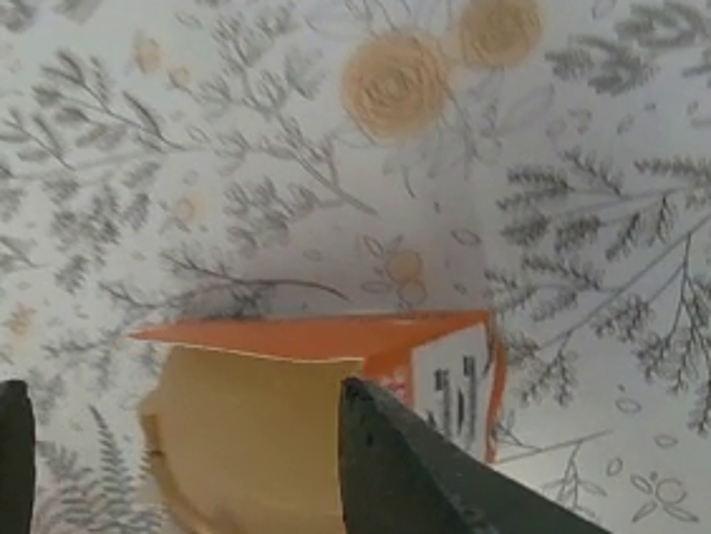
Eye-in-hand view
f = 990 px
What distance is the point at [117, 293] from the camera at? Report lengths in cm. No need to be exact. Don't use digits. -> Forty centimetres
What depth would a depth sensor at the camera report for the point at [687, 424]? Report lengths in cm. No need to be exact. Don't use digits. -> Thirty-three centimetres
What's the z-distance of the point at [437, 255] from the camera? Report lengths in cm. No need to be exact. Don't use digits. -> Thirty-six centimetres
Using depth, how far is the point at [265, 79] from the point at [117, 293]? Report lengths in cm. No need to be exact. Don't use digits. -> Eleven centimetres
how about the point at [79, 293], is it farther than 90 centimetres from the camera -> No
